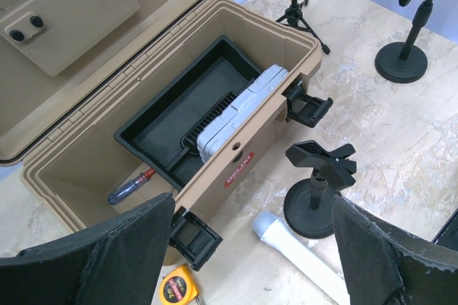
Which side of the round-base stand at (310, 222) do I nudge, right or left, so it ends up closer to the middle of the image? Right.
If I stand where the camera is, which way do I move my hand to go from the yellow tape measure at (179, 290) to the microphone at (270, 229), right or left? Right.
Moving your eyes upward from the bottom of the picture, which do you hit first: the yellow tape measure at (179, 290) or the microphone at (270, 229)? The yellow tape measure.
